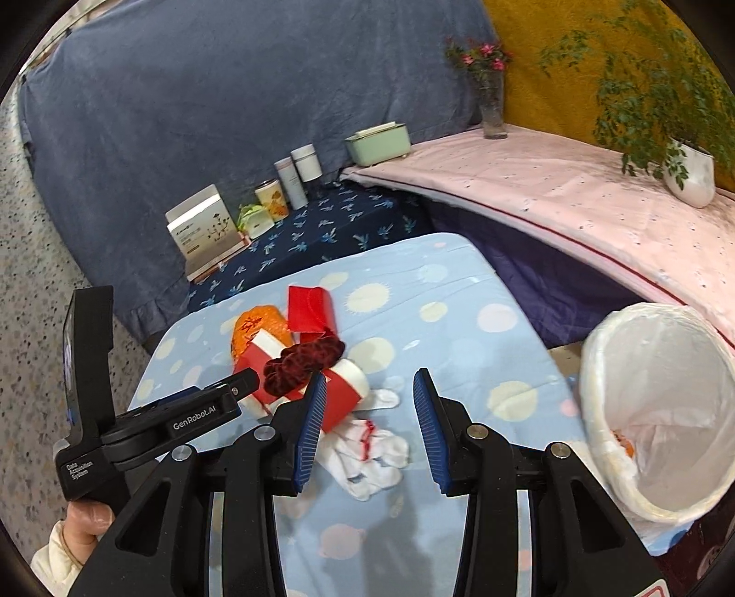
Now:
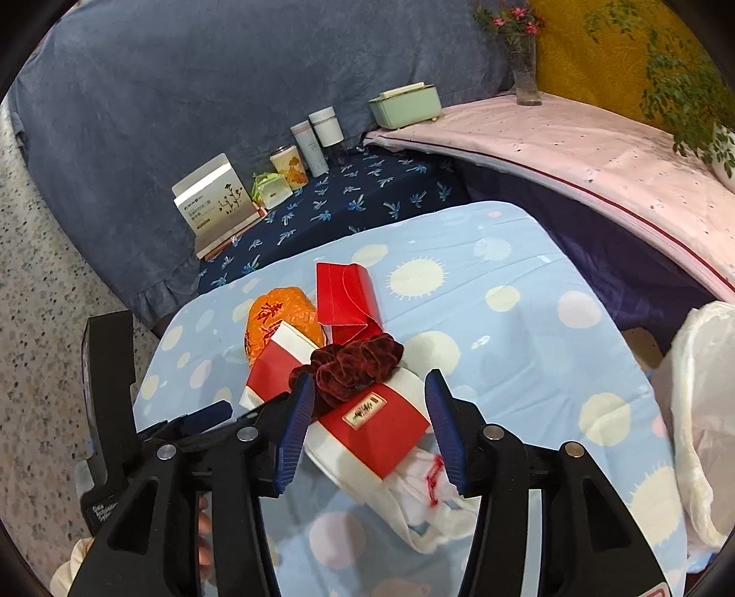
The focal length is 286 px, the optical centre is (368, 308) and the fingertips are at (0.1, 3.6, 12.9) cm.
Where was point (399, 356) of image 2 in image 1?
[342, 349]
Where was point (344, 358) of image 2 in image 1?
[301, 349]
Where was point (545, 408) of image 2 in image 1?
[458, 392]
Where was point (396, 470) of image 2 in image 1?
[338, 434]
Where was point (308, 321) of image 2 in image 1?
[281, 331]
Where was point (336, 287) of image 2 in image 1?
[302, 305]
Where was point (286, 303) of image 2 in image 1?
[265, 317]
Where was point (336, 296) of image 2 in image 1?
[302, 311]
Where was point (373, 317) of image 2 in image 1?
[330, 327]
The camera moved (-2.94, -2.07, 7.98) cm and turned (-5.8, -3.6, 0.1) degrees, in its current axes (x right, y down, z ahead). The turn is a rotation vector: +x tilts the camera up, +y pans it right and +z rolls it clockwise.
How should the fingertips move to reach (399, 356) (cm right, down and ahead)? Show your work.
In image 1: (342, 349)
Lens distortion: small
Corrected for the turn = (342, 349) rotated by (5.8, 3.6, -0.1) degrees = (360, 320)
Shift in x = 360 - 399 = -39 px
Pixels from centre = 360 - 368 = -8 px
Depth = (focal length · move right - pixels from centre · move ahead) / shift = (286 · (-2.94) - (-8) · 7.98) / (-39) = (-840.84 - (-63.84)) / (-39) = -777 / (-39) = 19.9 cm
Right of the camera = (x - centre x) · depth / focal length = (399 - 368) · 19.9 / 286 = 2.2 cm
Down from the camera = (y - centre y) · depth / focal length = (356 - 308) · 19.9 / 286 = 3.3 cm
Offset = (right, down, depth) - fingertips = (2.2, 3.3, 19.9) - (0.1, 3.6, 12.9) = (2.1, -0.3, 7.0) cm
Between the fingers? no
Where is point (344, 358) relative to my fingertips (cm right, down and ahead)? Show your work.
In image 1: (301, 349)
Lens distortion: small
Corrected for the turn = (301, 349) rotated by (5.8, 3.6, -0.1) degrees = (320, 320)
Shift in y = 320 - 358 = -38 px
Pixels from centre = 320 - 308 = 12 px
Depth = (focal length · move down - pixels from centre · move ahead) / shift = (286 · (-2.07) - 12 · 7.98) / (-38) = (-592.02 - 95.76) / (-38) = -687.78 / (-38) = 18.1 cm
Right of the camera = (x - centre x) · depth / focal length = (344 - 368) · 18.1 / 286 = -1.5 cm
Down from the camera = (y - centre y) · depth / focal length = (358 - 308) · 18.1 / 286 = 3.2 cm
Offset = (right, down, depth) - fingertips = (-1.5, 3.2, 18.1) - (0.1, 3.6, 12.9) = (-1.6, -0.4, 5.2) cm
Between the fingers? no
